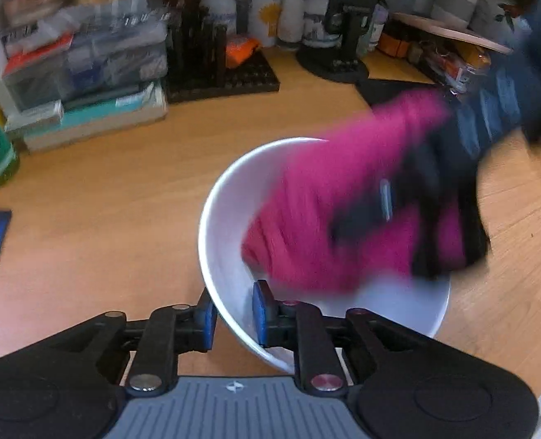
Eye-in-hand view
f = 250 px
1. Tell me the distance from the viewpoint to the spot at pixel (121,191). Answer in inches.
7.6 in.
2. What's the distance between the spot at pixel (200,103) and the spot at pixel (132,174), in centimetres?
11.8 cm.
